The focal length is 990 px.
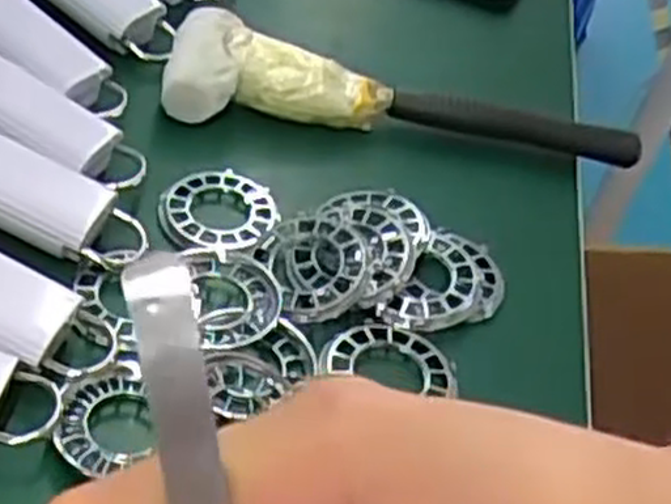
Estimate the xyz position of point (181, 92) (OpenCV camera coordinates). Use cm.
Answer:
(-8.2, -8.5, 52.3)

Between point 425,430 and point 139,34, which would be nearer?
point 425,430

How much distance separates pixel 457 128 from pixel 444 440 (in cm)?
43.6

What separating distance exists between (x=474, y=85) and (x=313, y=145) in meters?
0.23

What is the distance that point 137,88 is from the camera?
0.54m

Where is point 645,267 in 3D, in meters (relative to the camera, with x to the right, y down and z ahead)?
(0.300, 0.017, 1.027)

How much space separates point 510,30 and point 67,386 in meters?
0.47

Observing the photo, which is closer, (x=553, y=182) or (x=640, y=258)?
(x=553, y=182)

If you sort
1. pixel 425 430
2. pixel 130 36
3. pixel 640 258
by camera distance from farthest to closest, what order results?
pixel 640 258 > pixel 130 36 > pixel 425 430

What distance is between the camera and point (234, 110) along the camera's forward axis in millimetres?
544

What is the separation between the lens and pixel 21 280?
395 mm

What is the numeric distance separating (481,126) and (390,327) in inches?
6.58

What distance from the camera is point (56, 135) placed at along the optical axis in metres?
0.46

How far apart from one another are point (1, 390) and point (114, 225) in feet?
0.40

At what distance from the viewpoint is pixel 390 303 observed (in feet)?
1.50

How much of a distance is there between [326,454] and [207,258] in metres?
0.32

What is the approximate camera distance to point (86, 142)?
1.529ft

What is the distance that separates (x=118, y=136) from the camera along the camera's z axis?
0.48 m

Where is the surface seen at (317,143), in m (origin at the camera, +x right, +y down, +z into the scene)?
(-0.011, -0.061, 0.562)

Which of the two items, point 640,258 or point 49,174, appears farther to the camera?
point 640,258

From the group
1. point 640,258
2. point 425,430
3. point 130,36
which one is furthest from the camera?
point 640,258

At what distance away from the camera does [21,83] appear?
1.568ft

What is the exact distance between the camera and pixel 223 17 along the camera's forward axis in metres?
0.55
